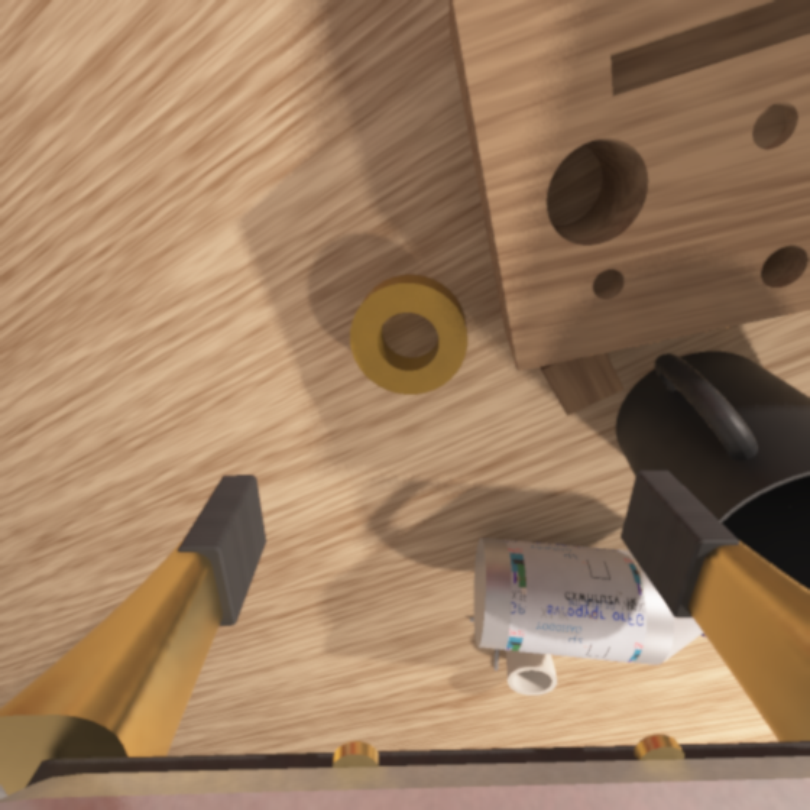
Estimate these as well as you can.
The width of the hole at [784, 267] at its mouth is 0.015 m.
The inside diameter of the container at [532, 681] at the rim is 0.030 m.
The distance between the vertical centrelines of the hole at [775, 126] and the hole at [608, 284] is 0.066 m.
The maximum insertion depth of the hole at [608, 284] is 0.011 m.
